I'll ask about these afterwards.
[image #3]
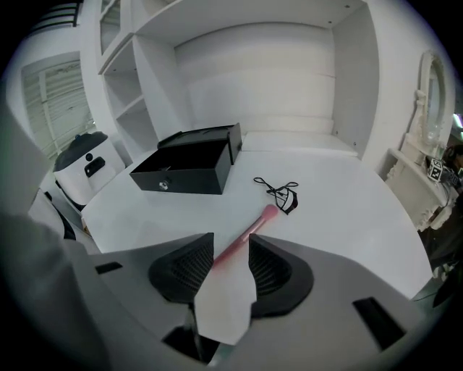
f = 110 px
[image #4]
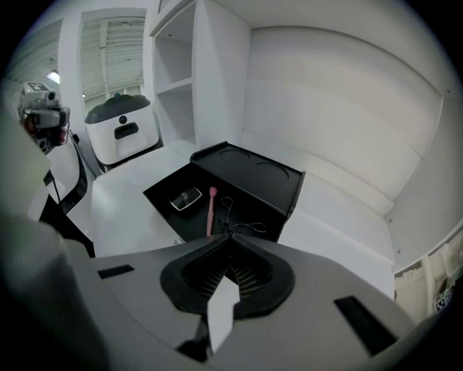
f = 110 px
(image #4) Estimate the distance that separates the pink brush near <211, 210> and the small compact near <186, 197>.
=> 6.0 cm
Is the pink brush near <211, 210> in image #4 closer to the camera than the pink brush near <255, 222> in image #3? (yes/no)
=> no
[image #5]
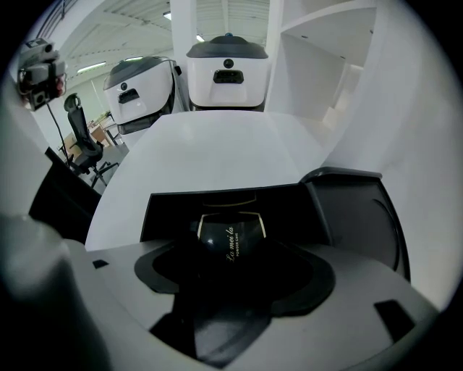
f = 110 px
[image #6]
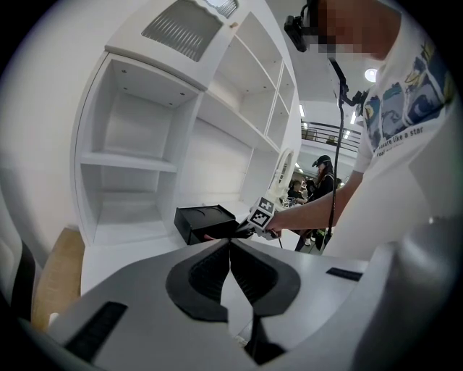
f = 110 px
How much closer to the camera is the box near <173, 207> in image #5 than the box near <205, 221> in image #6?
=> 32.3 cm
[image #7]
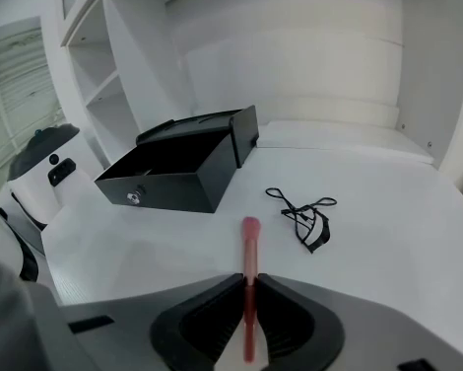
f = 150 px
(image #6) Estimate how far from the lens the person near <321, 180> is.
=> 116.4 cm
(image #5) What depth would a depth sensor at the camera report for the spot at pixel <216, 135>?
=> 23.3 cm
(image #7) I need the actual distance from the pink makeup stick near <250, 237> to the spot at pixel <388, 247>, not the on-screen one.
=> 13.8 cm
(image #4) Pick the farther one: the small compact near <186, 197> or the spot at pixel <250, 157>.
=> the spot at pixel <250, 157>
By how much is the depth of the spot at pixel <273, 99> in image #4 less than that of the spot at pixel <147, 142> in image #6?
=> 6.8 cm
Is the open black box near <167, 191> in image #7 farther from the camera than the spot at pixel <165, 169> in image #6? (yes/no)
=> no
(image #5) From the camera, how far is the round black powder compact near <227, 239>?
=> 9.7 cm
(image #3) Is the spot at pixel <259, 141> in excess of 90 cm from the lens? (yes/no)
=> no
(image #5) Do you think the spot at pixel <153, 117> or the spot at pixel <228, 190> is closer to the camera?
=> the spot at pixel <228, 190>
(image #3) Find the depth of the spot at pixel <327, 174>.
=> 20.2 cm
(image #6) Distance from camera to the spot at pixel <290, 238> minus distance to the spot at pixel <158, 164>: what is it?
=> 33.0 cm
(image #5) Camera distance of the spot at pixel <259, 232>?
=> 10.0 cm
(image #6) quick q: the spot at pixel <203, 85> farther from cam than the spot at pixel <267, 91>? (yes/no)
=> no
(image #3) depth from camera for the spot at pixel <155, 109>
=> 29.7 cm
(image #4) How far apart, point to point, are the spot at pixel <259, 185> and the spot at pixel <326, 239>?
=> 19.5 cm
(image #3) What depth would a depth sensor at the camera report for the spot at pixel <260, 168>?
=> 25.1 cm
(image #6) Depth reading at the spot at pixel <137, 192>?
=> 41.6 cm
